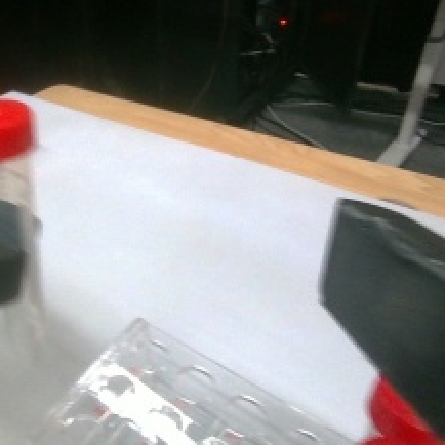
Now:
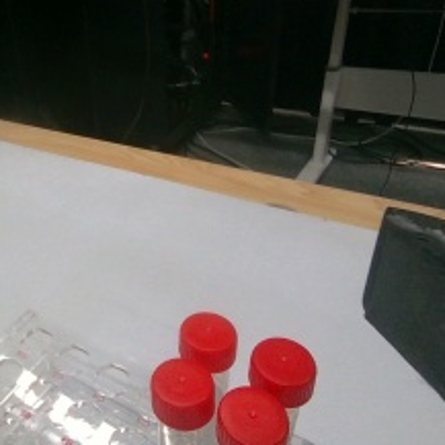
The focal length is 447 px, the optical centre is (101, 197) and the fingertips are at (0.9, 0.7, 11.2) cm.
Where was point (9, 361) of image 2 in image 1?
[121, 378]
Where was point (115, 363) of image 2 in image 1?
[242, 392]
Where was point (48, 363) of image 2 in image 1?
[165, 384]
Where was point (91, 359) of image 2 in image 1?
[215, 384]
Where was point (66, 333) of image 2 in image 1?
[182, 349]
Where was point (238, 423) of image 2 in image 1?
out of view
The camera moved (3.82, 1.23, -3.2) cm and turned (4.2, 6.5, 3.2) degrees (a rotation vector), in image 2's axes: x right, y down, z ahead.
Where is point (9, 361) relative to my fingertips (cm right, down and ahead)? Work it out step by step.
Same point in image 1: (121, 378)
Lens distortion: small
Without the rotation = (121, 378) rotated by (-4.2, -6.5, -3.2) degrees = (81, 417)
Shift in x = 81 − 9 = 72 px
Pixels from centre = 81 − 101 = -20 px
Depth = (focal length × move right − pixels from centre × move ahead) ÷ shift = (447 × 3.82 − (-20) × (-3.2)) ÷ 72 = (1707.54 − 64) ÷ 72 = 1643.54 ÷ 72 = 22.8 cm
Right of the camera = (x − centre x) × depth ÷ focal length = (9 − 101) × 22.8 ÷ 447 = -4.7 cm
Down from the camera = (y − centre y) × depth ÷ focal length = (361 − 197) × 22.8 ÷ 447 = 8.4 cm
From the fingertips = (right, down, depth) − fingertips = (-4.7, 8.4, 22.8) − (0.9, 0.7, 11.2) = (-5.6, 7.7, 11.6) cm
If I closed now, would that point be between the fingertips? no
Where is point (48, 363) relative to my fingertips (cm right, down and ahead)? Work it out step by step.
Same point in image 1: (165, 384)
Lens distortion: small
Without the rotation = (165, 384) rotated by (-4.2, -6.5, -3.2) degrees = (127, 419)
Shift in x = 127 − 48 = 79 px
Pixels from centre = 127 − 101 = 26 px
Depth = (focal length × move right − pixels from centre × move ahead) ÷ shift = (447 × 3.82 − 26 × (-3.2)) ÷ 79 = (1707.54 − (-83.2)) ÷ 79 = 1790.74 ÷ 79 = 22.7 cm
Right of the camera = (x − centre x) × depth ÷ focal length = (48 − 101) × 22.7 ÷ 447 = -2.7 cm
Down from the camera = (y − centre y) × depth ÷ focal length = (363 − 197) × 22.7 ÷ 447 = 8.4 cm
From the fingertips = (right, down, depth) − fingertips = (-2.7, 8.4, 22.7) − (0.9, 0.7, 11.2) = (-3.6, 7.7, 11.5) cm
If I closed now, would that point be between the fingertips? no
